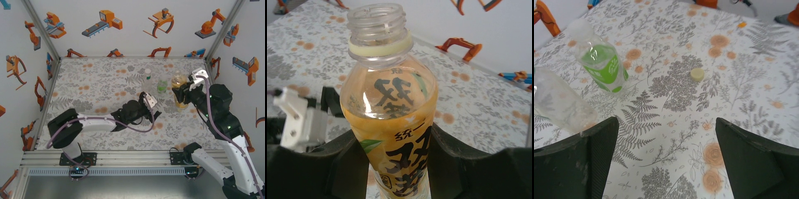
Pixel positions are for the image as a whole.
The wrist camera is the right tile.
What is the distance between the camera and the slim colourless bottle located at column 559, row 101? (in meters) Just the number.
0.246
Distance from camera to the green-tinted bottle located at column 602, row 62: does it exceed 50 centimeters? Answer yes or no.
No
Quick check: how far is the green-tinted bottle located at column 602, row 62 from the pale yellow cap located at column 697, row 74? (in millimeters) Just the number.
193
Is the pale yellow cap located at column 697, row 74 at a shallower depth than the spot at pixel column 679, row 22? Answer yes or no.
Yes
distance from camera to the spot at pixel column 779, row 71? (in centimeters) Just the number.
34.3
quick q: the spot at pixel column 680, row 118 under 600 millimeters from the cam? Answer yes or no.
Yes
